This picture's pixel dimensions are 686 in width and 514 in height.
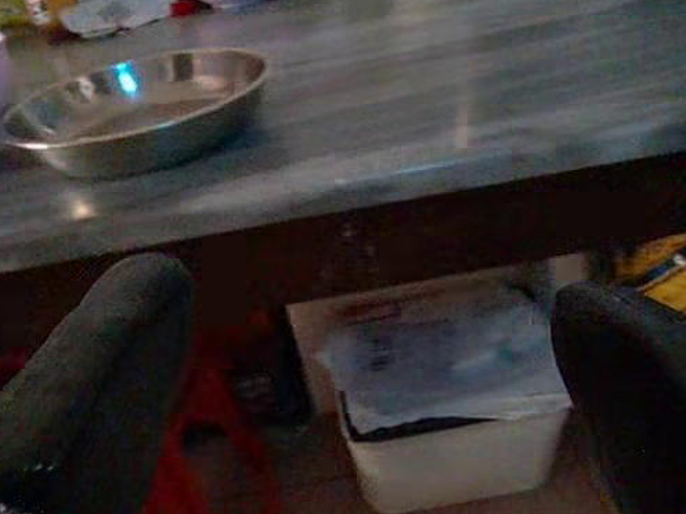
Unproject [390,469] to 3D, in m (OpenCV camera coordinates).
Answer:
(0.069, 0.307, 0.813)

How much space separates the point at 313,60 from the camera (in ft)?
1.276

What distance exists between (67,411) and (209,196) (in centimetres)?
20.0

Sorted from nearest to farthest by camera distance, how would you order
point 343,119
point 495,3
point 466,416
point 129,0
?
point 343,119 → point 495,3 → point 129,0 → point 466,416

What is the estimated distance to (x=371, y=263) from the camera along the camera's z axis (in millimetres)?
279

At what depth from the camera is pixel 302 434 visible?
1.025 metres

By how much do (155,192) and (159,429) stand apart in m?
0.191

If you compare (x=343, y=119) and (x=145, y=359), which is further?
(x=343, y=119)

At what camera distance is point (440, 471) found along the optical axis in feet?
2.714

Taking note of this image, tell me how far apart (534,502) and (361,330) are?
386 mm

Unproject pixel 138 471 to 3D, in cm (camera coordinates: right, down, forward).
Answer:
(-2.8, 2.9, 7.6)

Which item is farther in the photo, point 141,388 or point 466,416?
point 466,416

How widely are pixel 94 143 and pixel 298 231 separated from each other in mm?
102

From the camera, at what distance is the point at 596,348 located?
0.089 m

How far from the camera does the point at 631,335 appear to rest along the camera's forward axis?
0.080m

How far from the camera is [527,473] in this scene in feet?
2.808

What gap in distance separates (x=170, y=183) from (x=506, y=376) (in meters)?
0.597

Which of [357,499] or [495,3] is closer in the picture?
[495,3]

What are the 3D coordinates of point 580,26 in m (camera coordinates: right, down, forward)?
(0.164, -0.160, 0.389)

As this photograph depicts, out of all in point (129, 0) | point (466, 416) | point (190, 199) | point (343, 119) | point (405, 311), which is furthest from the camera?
point (405, 311)

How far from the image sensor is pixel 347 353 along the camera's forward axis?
818 millimetres

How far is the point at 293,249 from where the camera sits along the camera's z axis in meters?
0.268

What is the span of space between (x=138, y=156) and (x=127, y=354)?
21.6cm
